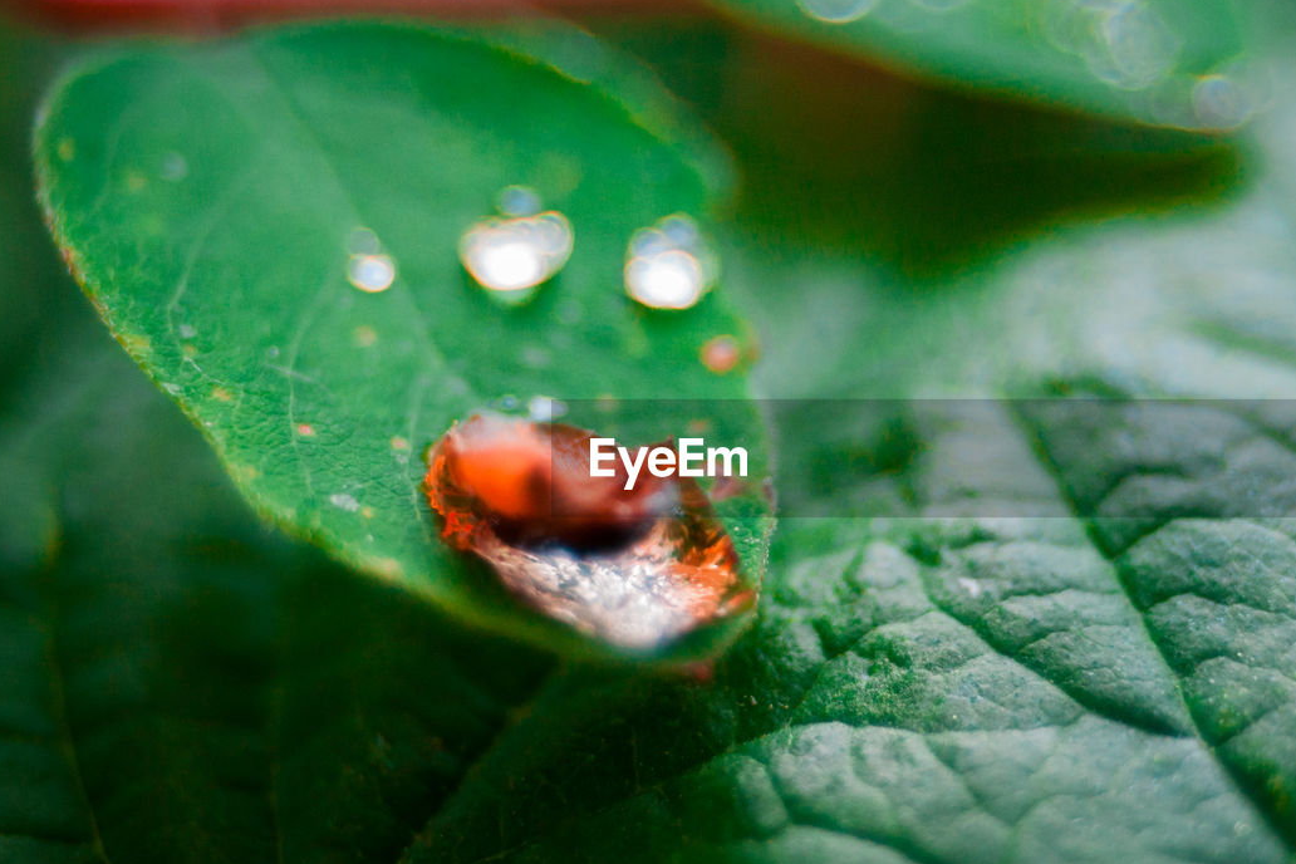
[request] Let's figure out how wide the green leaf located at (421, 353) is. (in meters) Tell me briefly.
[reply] About 0.016 m across.
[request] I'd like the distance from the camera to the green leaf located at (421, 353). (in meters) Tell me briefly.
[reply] 0.037 m.
